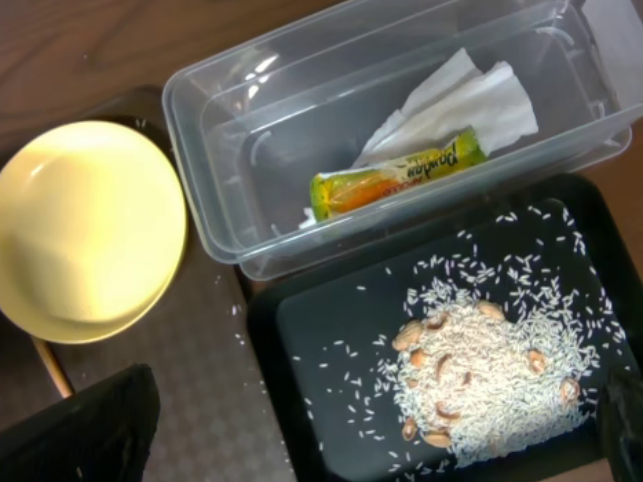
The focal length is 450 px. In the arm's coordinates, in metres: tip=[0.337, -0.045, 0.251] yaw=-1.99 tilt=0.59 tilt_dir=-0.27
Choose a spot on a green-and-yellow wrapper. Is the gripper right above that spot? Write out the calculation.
Green-and-yellow wrapper: at (346, 189)
Where the gripper would land: (407, 338)
Gap right in the picture ≈ -0.042 m
Gap up in the picture ≈ 0.109 m
Picture right, in the arm's axes = (cos(yaw), sin(yaw)) = (cos(-1.99), sin(-1.99)) = (-0.407, -0.913)
Picture up, in the arm's axes = (-sin(yaw), cos(yaw)) = (0.913, -0.407)
Move = gap right · picture right + gap up · picture up = -0.042 · (-0.407, -0.913) + 0.109 · (0.913, -0.407) = (0.117, -0.006) m
Goal = tip + move = (0.337, -0.045) + (0.117, -0.006) = (0.454, -0.051) m
Length of the move = √(0.117² + (-0.006)²) = 0.117 m
Lined up (within 0.02 m)? 0.117 ≥ 0.02, so no
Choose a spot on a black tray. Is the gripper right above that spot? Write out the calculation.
Black tray: at (313, 311)
Where the gripper would land: (407, 338)
Gap right in the picture ≈ -0.075 m
Gap up in the picture ≈ 0.020 m
Picture right, in the arm's axes = (cos(yaw), sin(yaw)) = (cos(-1.99), sin(-1.99)) = (-0.407, -0.913)
Picture up, in the arm's axes = (-sin(yaw), cos(yaw)) = (0.913, -0.407)
Move = gap right · picture right + gap up · picture up = -0.075 · (-0.407, -0.913) + 0.020 · (0.913, -0.407) = (0.049, 0.060) m
Goal = tip + move = (0.337, -0.045) + (0.049, 0.060) = (0.386, 0.015) m
Length of the move = √(0.049² + 0.060²) = 0.077 m
Lined up (within 0.02 m)? 0.077 ≥ 0.02, so no
